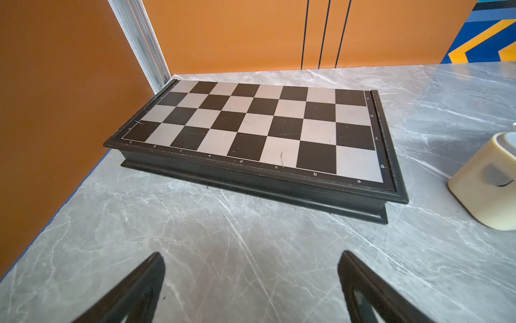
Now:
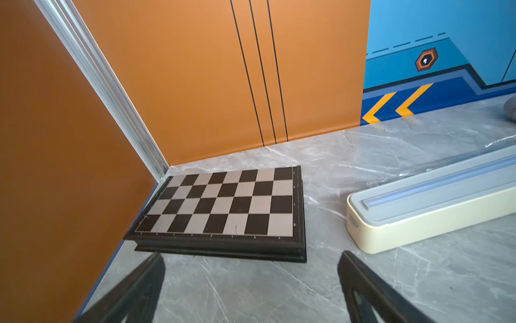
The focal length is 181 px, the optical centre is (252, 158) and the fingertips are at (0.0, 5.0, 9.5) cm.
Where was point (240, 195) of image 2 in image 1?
[283, 115]
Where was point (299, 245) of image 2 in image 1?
[396, 197]
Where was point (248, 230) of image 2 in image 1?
[302, 163]
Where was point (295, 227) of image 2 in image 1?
[385, 170]
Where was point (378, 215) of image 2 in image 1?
out of view
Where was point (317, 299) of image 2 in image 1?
[411, 281]
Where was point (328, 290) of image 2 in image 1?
[428, 271]
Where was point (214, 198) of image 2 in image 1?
[242, 113]
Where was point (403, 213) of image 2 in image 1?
out of view
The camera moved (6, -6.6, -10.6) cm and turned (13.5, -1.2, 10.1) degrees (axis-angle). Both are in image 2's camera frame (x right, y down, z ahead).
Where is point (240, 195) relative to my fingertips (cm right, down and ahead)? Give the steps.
In image 1: (283, 115)
Lens distortion: small
Corrected for the turn = (283, 115) rotated by (-13.5, 1.2, -10.1) degrees = (282, 153)
Parallax in x = 282 - 240 = 42 px
Pixels from centre = 282 - 252 = 30 px
Depth = (focal length * move right - pixels from centre * move ahead) / parallax = (181 * 6 - 30 * (-10.6)) / 42 = (1086 - (-318)) / 42 = 1404 / 42 = 33.4 cm
Right of the camera ~ -2.3 cm
Down from the camera ~ 6.4 cm
Offset = (right, down, depth) - fingertips = (-2.3, 6.4, 33.4) - (0.0, 5.0, 9.5) = (-2.3, 1.4, 23.9) cm
Is that point where the fingertips would close? no
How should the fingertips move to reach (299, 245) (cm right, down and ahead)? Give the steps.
In image 1: (396, 197)
Lens distortion: small
Corrected for the turn = (396, 197) rotated by (-13.5, 1.2, -10.1) degrees = (421, 216)
Parallax in x = 421 - 299 = 122 px
Pixels from centre = 421 - 252 = 169 px
Depth = (focal length * move right - pixels from centre * move ahead) / parallax = (181 * 6 - 169 * (-10.6)) / 122 = (1086 - (-1791.4)) / 122 = 2877.4 / 122 = 23.6 cm
Right of the camera ~ 6.2 cm
Down from the camera ~ 10.6 cm
Offset = (right, down, depth) - fingertips = (6.2, 10.6, 23.6) - (0.0, 5.0, 9.5) = (6.2, 5.6, 14.1) cm
Is that point where the fingertips would close? no
